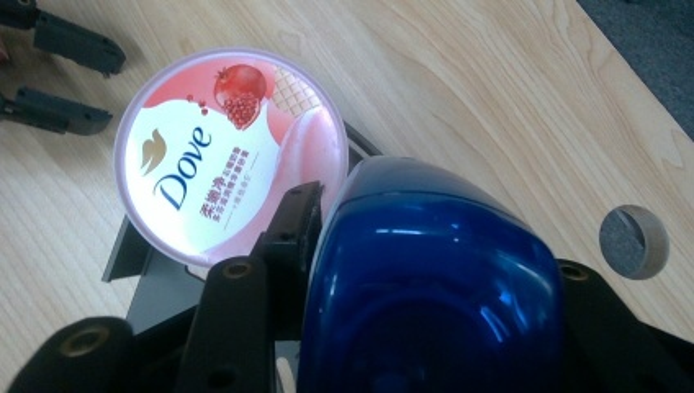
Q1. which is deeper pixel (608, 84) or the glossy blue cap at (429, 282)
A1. pixel (608, 84)

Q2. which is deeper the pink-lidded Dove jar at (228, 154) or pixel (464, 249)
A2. the pink-lidded Dove jar at (228, 154)

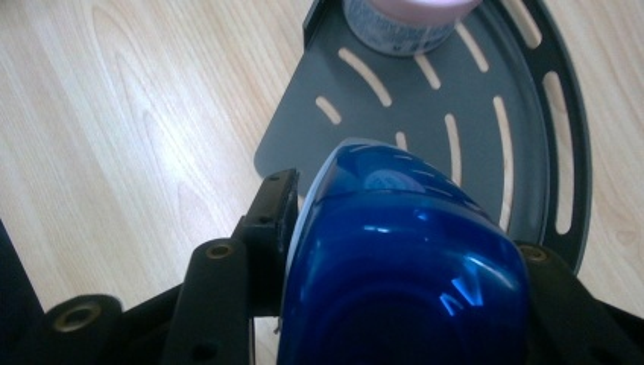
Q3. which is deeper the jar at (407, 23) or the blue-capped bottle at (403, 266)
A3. the jar

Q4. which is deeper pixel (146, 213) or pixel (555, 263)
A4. pixel (146, 213)

